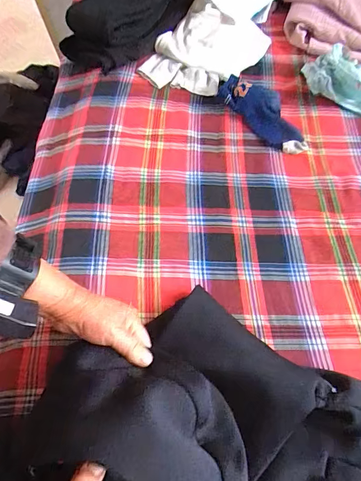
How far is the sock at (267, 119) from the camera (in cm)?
62.9
